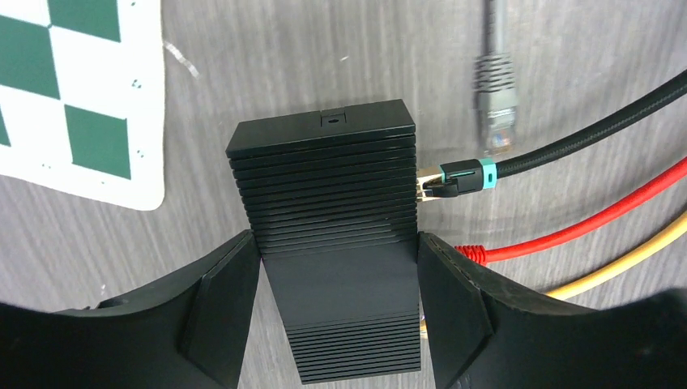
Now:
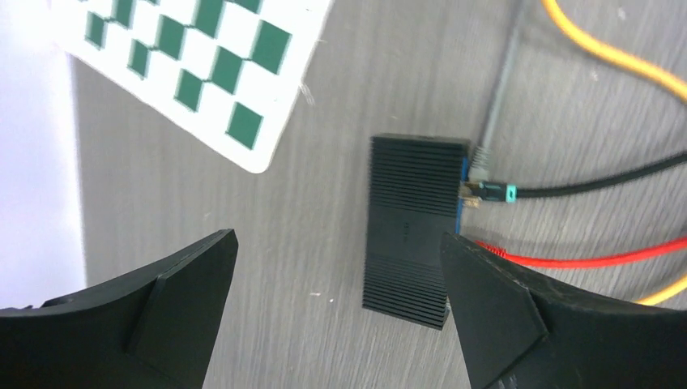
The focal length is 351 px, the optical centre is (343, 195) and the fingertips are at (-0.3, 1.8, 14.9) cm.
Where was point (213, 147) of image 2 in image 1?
[64, 189]
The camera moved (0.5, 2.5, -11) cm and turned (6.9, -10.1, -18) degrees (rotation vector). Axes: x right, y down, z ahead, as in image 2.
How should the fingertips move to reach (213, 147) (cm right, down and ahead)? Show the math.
Match in image 1: (64, 189)
Lens distortion: small
With the camera's turn undone = (64, 189) rotated by (-6.9, 10.1, 18) degrees = (161, 162)
Shift in x = 161 - 213 = -52 px
Pixels from centre = 161 - 343 = -182 px
Depth = (focal length · move right - pixels from centre · move ahead) / shift = (351 · 0.5 - (-182) · (-11)) / (-52) = (175.5 - 2002) / (-52) = -1826.5 / (-52) = 35.1 cm
Right of the camera = (x - centre x) · depth / focal length = (213 - 343) · 35.1 / 351 = -13.0 cm
Down from the camera = (y - centre y) · depth / focal length = (147 - 195) · 35.1 / 351 = -4.8 cm
Offset = (right, down, depth) - fingertips = (-13.0, -4.8, 35.1) - (-0.3, 1.8, 14.9) = (-12.7, -6.6, 20.2) cm
Would closing now pinch that exact spot? no
